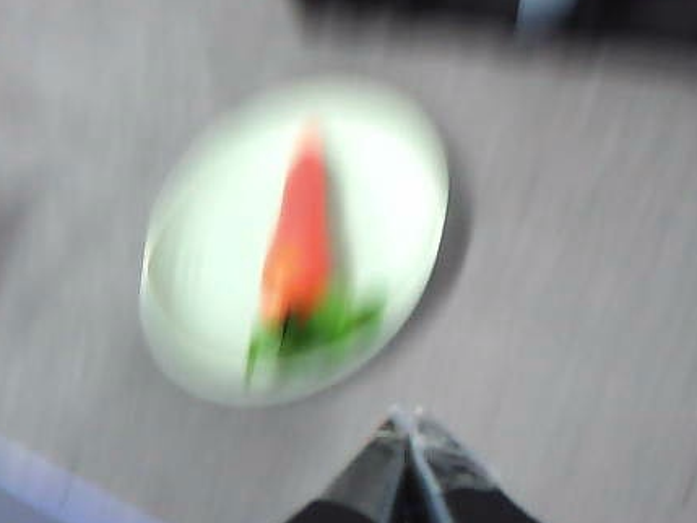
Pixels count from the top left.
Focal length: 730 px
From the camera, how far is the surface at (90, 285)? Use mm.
535 mm.
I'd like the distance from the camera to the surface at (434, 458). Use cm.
10.9 cm.
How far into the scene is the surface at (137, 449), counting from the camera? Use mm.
449 mm.
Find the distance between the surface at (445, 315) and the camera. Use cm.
43.4 cm.
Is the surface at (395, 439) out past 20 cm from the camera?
No.
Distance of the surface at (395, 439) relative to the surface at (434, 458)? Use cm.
0.9 cm.
